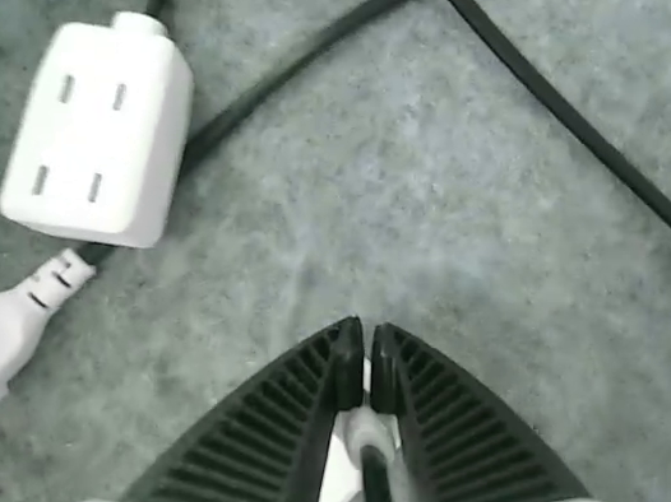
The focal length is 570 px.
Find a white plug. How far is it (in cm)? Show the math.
Pixel: (92, 168)
Opposite edges: (74, 239), (133, 13)
Apparent size = √((133 − 74)² + (239 − 13)²) = 234 px
Physical size ≈ 5.8 cm
Distance from the camera = focal length × physical size / apparent size = 570 × 5.8 / 234 = 14.1 cm
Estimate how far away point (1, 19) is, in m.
0.150
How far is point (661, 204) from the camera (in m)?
0.164
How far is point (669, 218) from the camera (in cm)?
16.4
